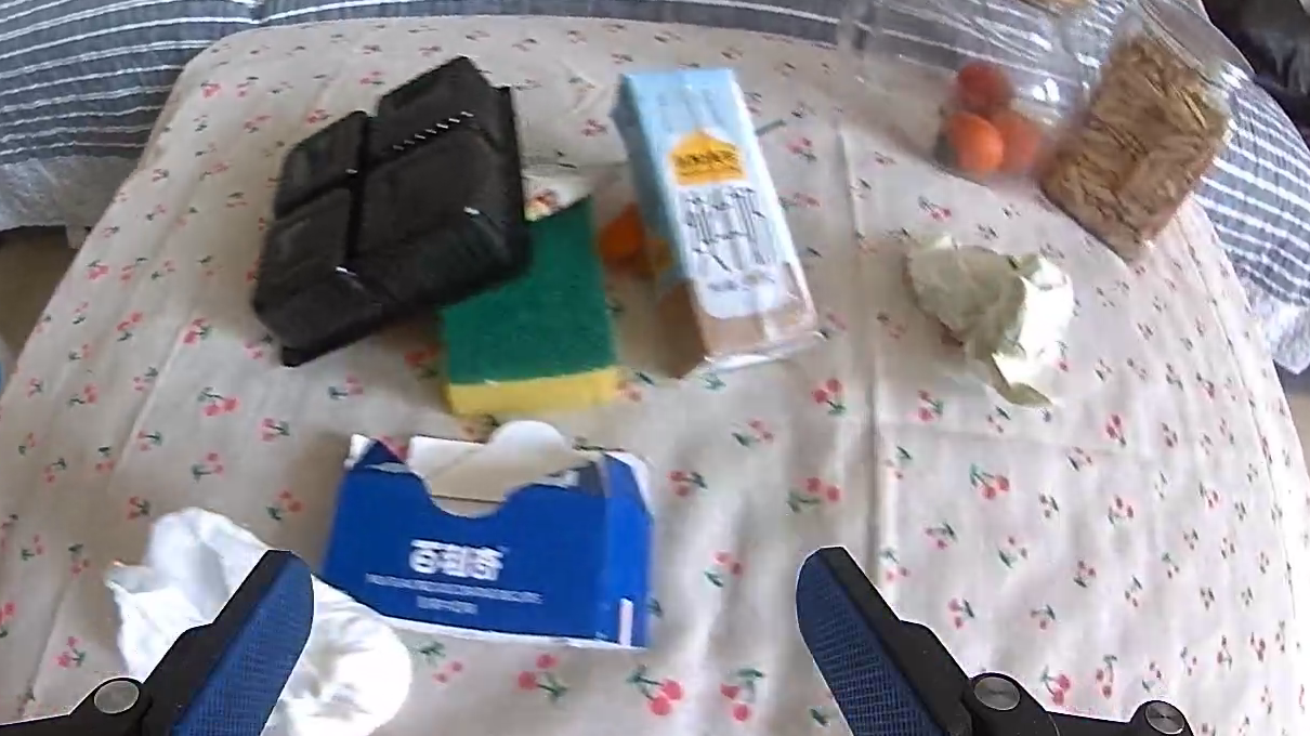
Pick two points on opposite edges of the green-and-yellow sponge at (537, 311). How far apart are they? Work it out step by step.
Physical size ~ 6.1 cm
Edges: (438, 331), (606, 299)
Size in pixels = sqrt((606 - 438)**2 + (331 - 299)**2) = 171 px
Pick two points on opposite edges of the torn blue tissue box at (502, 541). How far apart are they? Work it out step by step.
Physical size ~ 10.7 cm
Edges: (329, 529), (653, 553)
Size in pixels = sqrt((653 - 329)**2 + (553 - 529)**2) = 325 px
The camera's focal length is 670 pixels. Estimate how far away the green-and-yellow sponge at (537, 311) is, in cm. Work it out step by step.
Depth = focal length * physical size / size in pixels = 670 * 6.1 / 171 = 23.9 cm
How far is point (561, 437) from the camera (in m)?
0.242
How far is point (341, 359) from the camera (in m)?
0.262
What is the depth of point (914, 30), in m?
0.284
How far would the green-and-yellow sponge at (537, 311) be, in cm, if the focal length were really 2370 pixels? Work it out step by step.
Depth = focal length * physical size / size in pixels = 2370 * 6.1 / 171 = 84.5 cm
